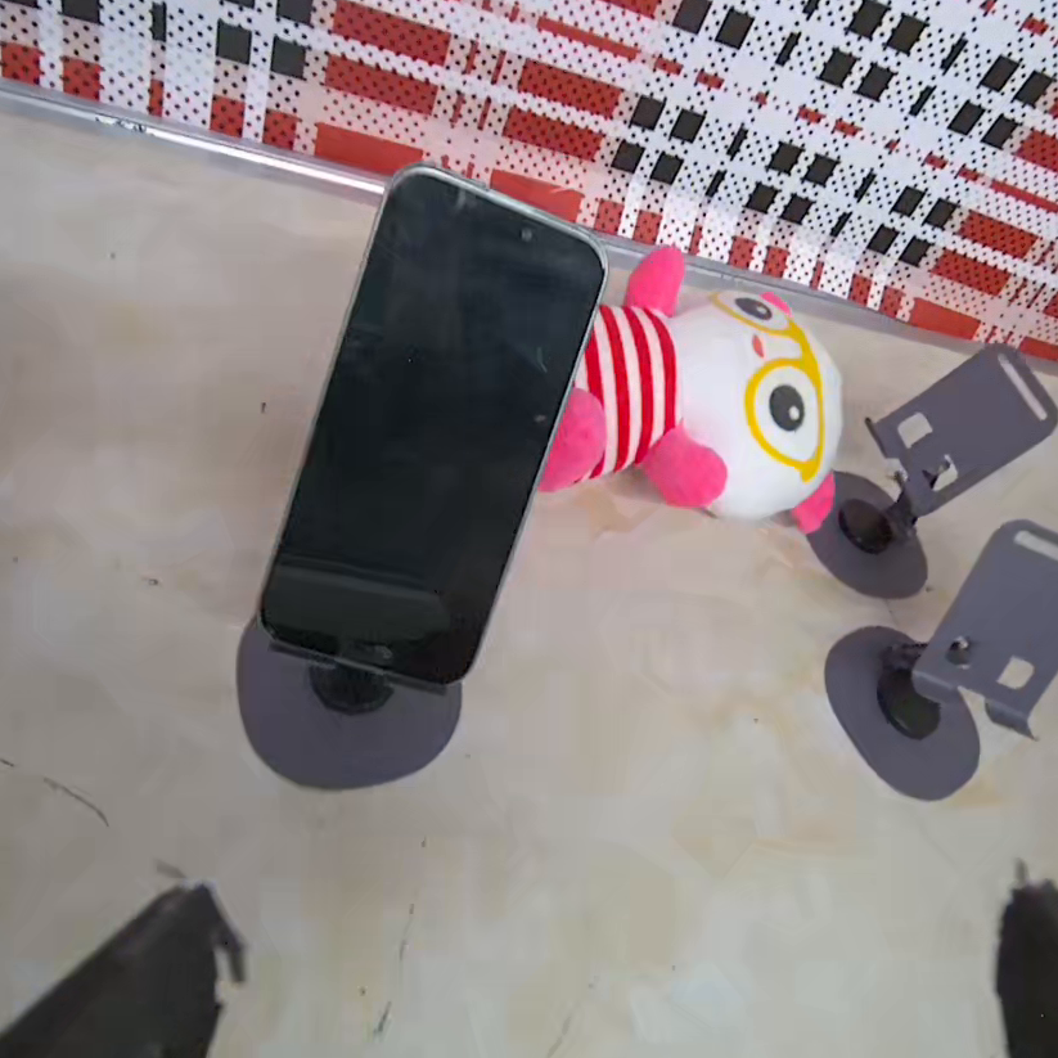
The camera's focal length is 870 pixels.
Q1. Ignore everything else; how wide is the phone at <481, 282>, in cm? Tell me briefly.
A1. I'd estimate 7.0 centimeters.

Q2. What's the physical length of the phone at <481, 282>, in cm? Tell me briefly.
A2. 14.5 centimeters, roughly.

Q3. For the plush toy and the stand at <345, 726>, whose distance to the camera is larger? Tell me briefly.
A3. The plush toy is farther.

